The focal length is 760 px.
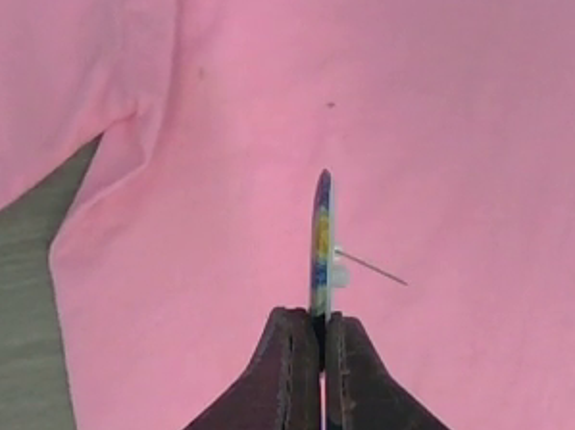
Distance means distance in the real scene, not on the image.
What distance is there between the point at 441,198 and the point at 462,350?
0.07 m

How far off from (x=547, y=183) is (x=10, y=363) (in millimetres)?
264

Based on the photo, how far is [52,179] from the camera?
1.115ft

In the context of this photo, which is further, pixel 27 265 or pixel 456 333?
pixel 456 333

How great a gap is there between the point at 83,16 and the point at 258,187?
0.10m

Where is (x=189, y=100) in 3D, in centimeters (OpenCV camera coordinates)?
(-4.3, -5.1, 34.2)

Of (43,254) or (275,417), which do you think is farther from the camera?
(43,254)

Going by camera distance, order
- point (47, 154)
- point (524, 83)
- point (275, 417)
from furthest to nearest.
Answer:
point (524, 83), point (47, 154), point (275, 417)

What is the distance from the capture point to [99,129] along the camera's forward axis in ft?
1.10

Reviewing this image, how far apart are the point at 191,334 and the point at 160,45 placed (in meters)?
0.13

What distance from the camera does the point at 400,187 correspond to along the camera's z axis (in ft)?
1.17

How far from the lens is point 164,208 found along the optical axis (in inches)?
13.53

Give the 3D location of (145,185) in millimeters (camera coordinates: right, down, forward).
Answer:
(-63, -13, 342)

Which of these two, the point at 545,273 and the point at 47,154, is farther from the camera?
the point at 545,273

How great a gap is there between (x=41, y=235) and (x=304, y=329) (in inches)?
9.32

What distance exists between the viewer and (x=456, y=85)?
0.35 m

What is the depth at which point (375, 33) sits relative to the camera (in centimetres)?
34.9

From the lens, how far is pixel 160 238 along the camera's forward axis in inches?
13.56

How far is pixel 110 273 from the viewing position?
1.125 feet

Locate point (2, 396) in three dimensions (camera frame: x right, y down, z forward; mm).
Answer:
(-127, 82, 343)

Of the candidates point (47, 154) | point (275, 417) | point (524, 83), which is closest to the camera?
point (275, 417)

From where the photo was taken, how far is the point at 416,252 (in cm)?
35.8
